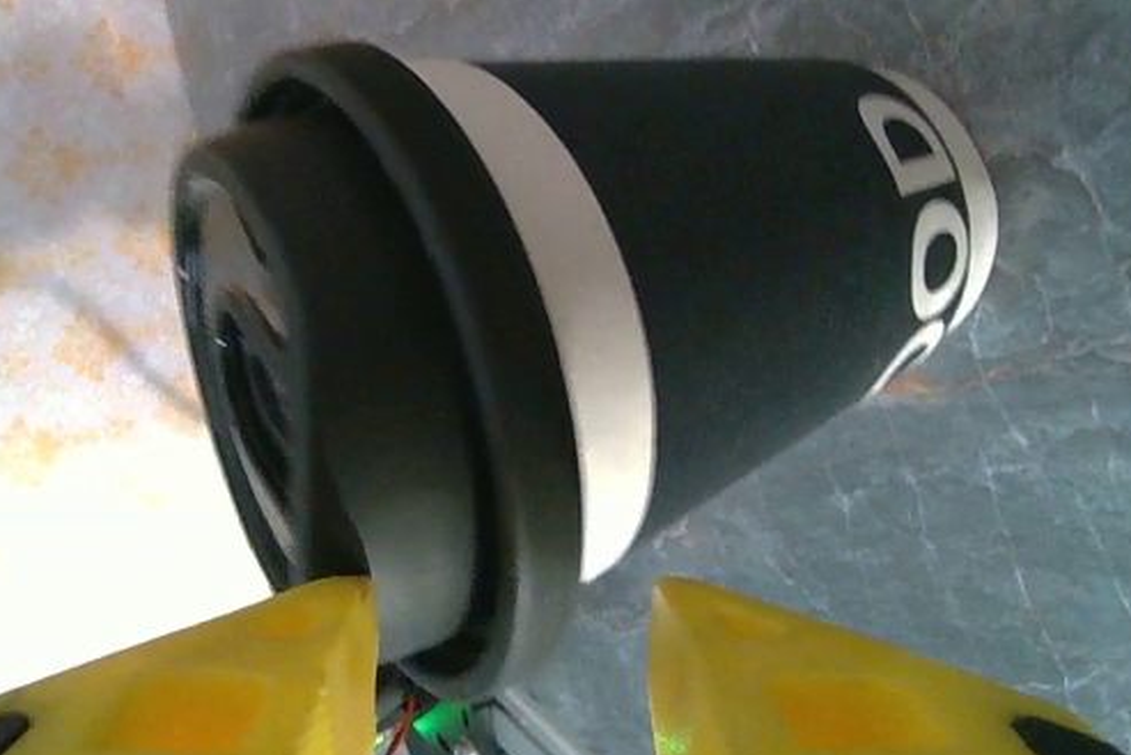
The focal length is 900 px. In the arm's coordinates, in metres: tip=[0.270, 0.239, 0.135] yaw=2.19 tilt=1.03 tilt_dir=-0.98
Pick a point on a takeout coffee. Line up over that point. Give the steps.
Takeout coffee: pixel (689, 317)
Going straight down, the gripper lands at: (1119, 340)
Gap right in the image ≈ -0.012 m
Gap up in the image ≈ 0.021 m
Image right, in the arm's axes = (cos(yaw), sin(yaw)) = (cos(2.19), sin(2.19)) = (-0.580, 0.814)
Image up, in the arm's axes = (-sin(yaw), cos(yaw)) = (-0.814, -0.580)
Move = gap right × image right + gap up × image up = -0.012 × (-0.580, 0.814) + 0.021 × (-0.814, -0.580) = (-0.010, -0.022) m
Target = tip + move = (0.270, 0.239) + (-0.010, -0.022) = (0.260, 0.217) m
Distance to move = √((-0.010)² + (-0.022)²) = 0.024 m
Lined up before the move (within 0.02 m)? 0.024 ≥ 0.02, so no
